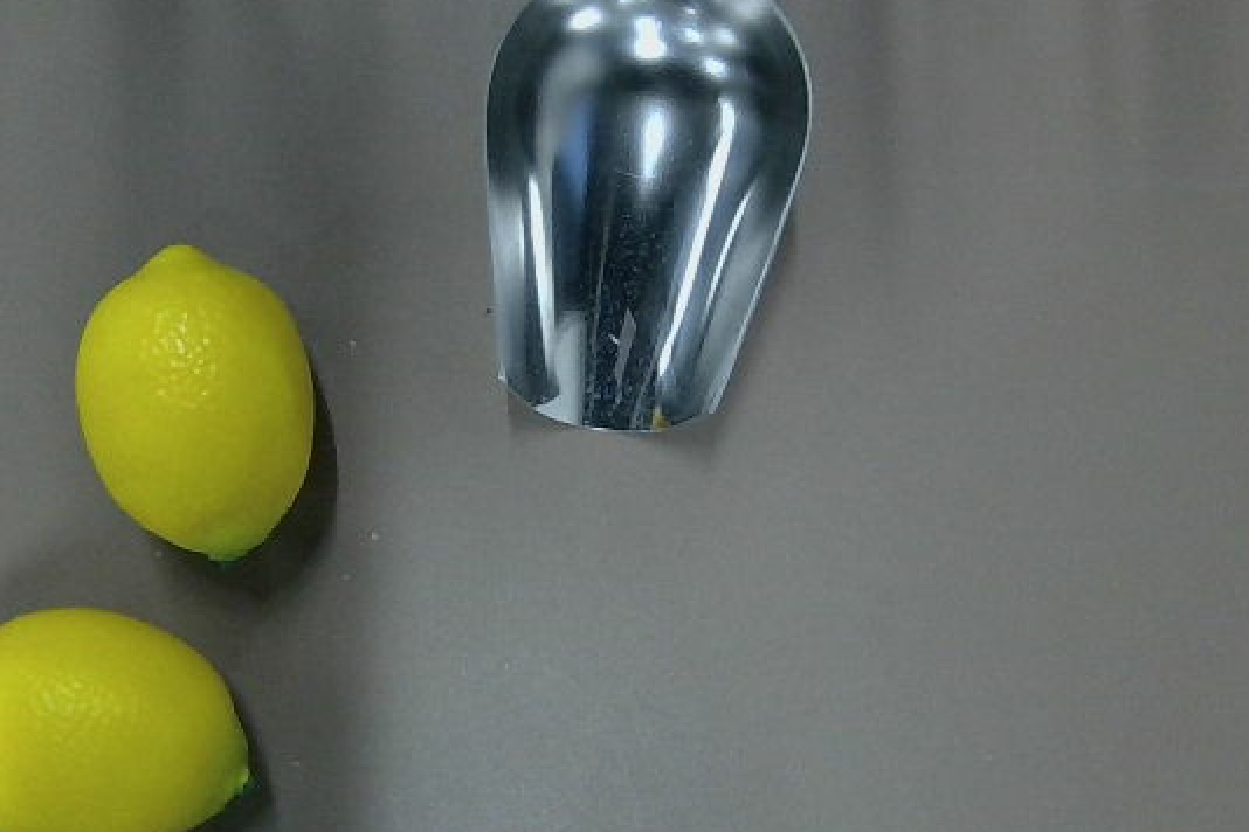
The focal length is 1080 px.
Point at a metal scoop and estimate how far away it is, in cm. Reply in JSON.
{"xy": [649, 85], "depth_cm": 32.4}
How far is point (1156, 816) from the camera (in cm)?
37.5
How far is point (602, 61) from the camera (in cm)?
32.3
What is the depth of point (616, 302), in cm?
34.3
